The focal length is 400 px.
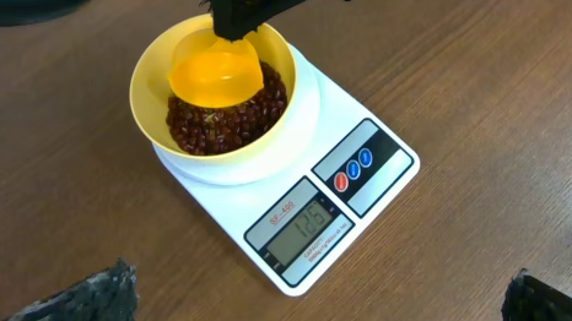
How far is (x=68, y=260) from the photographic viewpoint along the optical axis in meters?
0.338

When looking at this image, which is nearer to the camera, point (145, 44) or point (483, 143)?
point (483, 143)

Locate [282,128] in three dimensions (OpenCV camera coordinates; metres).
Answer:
(-0.002, -0.024, 0.302)

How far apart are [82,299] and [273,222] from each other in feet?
0.758

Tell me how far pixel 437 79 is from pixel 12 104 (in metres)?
0.405

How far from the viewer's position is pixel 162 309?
315 millimetres

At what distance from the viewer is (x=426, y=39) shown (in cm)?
38.2

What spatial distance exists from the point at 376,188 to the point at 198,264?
15.3 centimetres

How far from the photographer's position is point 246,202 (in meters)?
0.314

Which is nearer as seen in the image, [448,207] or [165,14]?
[448,207]

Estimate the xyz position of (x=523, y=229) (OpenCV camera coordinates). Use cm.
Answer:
(19.2, 5.6, 30.4)

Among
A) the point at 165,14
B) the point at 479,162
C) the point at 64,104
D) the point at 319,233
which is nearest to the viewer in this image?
the point at 319,233

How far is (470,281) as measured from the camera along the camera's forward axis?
0.295 meters

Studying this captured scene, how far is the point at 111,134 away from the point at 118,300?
31.7 cm

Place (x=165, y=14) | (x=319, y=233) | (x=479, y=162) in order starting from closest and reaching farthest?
(x=319, y=233) → (x=479, y=162) → (x=165, y=14)

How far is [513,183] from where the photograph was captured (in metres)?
0.319

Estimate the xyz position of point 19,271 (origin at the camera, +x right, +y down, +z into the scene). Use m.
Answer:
(-0.211, 0.088, 0.340)

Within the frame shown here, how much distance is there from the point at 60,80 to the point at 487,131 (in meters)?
0.409

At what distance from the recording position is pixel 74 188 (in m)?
0.363

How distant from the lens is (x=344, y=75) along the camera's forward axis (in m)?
0.376

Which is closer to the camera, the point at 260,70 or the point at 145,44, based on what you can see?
the point at 260,70

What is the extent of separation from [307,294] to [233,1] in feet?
0.699

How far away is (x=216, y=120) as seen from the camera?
30.4 cm
